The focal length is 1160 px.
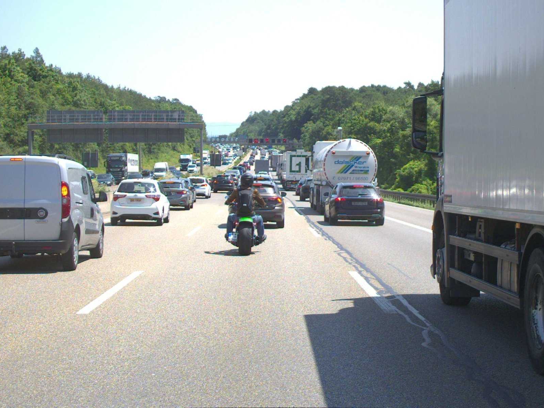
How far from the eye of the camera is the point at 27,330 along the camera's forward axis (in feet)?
38.1

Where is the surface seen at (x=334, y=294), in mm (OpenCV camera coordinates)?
(823, 1191, 15334)

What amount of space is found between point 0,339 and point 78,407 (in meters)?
3.39

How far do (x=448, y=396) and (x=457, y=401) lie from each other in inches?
5.8

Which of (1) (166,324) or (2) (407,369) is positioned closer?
(2) (407,369)

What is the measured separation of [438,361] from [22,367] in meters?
3.46

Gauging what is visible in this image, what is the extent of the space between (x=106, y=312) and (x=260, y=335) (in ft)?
8.43

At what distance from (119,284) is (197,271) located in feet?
8.28

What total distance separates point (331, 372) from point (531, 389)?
1.59m

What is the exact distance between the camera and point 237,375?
354 inches

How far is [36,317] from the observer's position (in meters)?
12.7

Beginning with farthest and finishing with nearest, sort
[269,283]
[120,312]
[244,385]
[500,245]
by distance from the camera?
1. [269,283]
2. [120,312]
3. [500,245]
4. [244,385]

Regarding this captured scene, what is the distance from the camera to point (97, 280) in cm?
1733

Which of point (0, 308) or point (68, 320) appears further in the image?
point (0, 308)

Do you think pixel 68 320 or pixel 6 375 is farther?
pixel 68 320

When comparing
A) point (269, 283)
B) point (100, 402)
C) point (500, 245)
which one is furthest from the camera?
point (269, 283)

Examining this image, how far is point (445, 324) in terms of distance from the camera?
12464mm

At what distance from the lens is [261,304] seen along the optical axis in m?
14.1

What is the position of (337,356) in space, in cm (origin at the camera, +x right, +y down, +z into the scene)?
(57, 131, 1013)

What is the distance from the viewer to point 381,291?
15.9 m

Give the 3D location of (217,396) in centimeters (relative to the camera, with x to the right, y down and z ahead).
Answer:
(-38, 134, 814)

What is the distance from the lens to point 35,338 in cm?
1104

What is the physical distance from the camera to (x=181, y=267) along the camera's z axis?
19.6 metres
